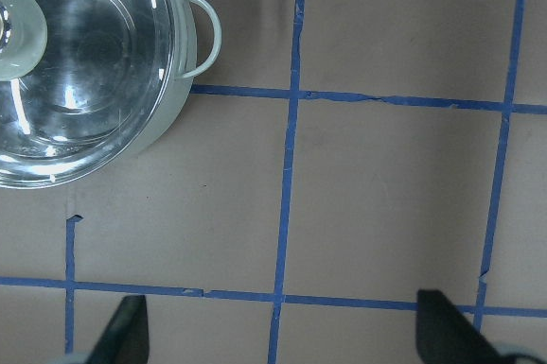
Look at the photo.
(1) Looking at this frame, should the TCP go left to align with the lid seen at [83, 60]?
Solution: yes
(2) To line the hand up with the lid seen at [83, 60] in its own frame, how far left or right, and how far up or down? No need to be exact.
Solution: You'd move 6 in to the left and 4 in up.
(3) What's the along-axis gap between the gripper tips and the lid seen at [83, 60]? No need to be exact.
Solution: Close to 9 in.
